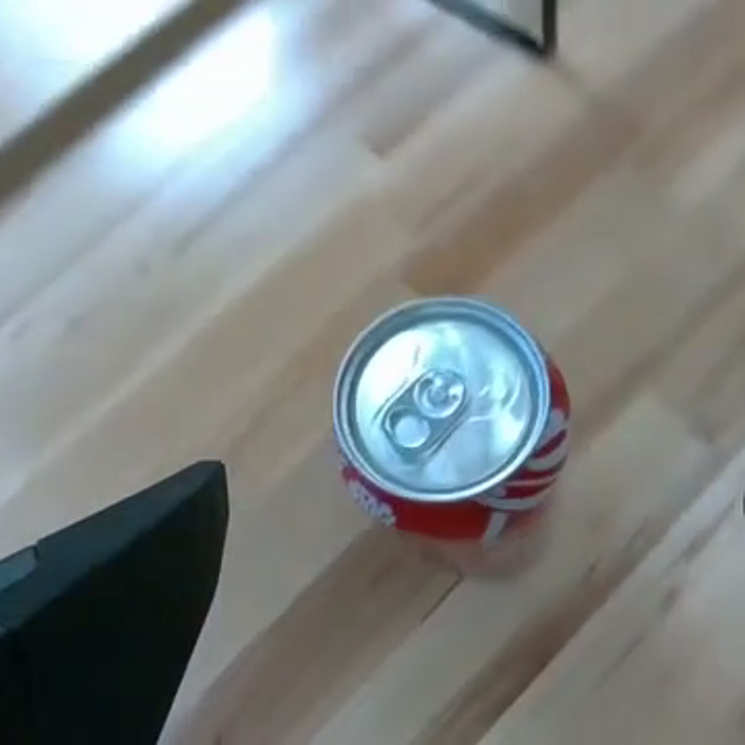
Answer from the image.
red-and-white can pixel: (445, 439)
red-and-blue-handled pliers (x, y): No red-and-blue-handled pliers visible.
